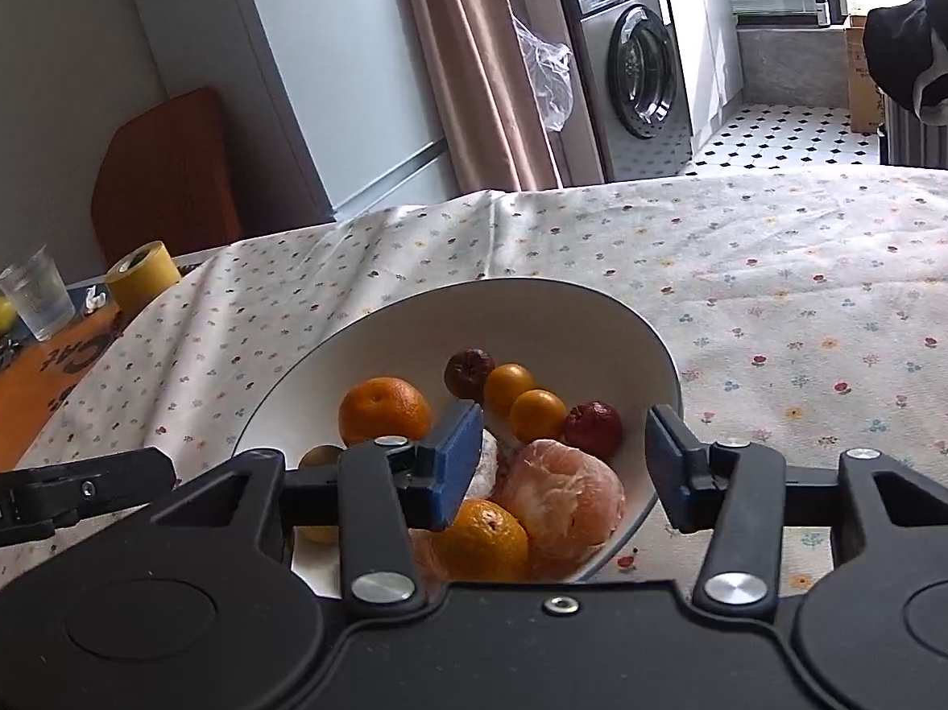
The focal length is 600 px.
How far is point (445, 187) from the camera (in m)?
1.286
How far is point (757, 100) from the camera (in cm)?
268.3
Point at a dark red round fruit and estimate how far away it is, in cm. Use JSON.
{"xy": [590, 428], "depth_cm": 24.1}
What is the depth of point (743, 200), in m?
0.425
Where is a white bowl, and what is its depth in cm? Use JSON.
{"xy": [585, 348], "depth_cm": 28.5}
